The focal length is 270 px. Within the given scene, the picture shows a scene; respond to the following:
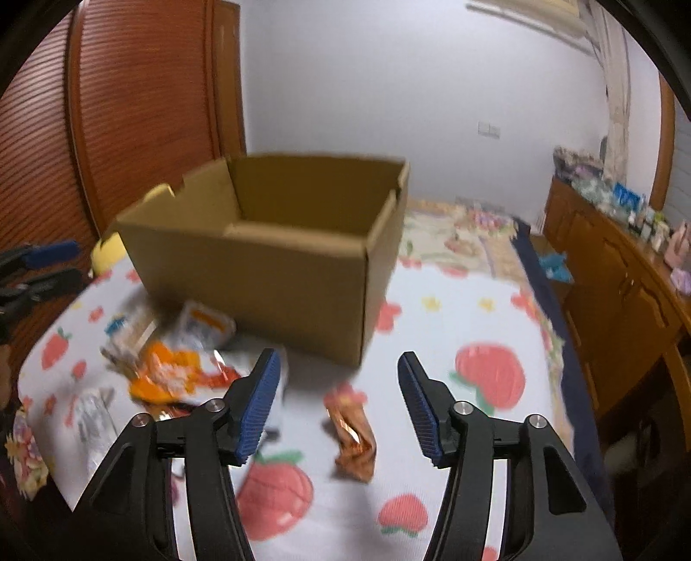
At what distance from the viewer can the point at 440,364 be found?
0.740ft

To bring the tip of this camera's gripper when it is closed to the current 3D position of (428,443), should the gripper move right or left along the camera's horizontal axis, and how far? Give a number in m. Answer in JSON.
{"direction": "right", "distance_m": 0.027}

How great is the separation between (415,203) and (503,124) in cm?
107.9

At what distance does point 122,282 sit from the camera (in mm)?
330

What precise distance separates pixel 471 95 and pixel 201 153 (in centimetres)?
172.0

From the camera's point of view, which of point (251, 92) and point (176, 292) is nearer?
point (176, 292)

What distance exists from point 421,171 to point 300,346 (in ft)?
6.321

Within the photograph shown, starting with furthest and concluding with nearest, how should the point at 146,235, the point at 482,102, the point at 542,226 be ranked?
the point at 542,226 > the point at 482,102 > the point at 146,235

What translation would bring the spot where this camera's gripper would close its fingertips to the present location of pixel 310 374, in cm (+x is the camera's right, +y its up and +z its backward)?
(-2.6, -4.2, -9.4)

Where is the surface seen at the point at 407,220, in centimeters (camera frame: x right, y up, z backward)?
(29.8, 28.4, -110.7)

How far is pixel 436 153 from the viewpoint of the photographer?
166.8 centimetres

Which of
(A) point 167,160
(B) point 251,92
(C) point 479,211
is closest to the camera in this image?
(A) point 167,160

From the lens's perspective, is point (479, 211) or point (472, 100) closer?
point (479, 211)

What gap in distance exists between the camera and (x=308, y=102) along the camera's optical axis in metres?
1.685

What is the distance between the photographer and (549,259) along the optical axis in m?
1.250

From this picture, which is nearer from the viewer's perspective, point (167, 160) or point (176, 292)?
point (176, 292)

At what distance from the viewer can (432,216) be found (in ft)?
3.697

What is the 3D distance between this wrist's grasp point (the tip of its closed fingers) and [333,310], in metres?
0.056

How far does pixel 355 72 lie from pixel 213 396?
81.19 inches

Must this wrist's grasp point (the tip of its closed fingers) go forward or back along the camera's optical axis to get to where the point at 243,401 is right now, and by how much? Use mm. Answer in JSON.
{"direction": "back", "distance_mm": 50}

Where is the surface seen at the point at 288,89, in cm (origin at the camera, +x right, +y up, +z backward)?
(-39.5, 154.5, -164.6)

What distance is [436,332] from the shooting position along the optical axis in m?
0.254

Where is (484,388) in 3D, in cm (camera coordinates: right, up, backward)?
(13.1, -9.2, -20.0)

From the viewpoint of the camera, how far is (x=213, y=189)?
377 millimetres

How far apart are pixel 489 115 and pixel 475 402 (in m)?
1.959

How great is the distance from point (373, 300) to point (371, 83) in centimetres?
193.9

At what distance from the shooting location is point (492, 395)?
19.3 cm
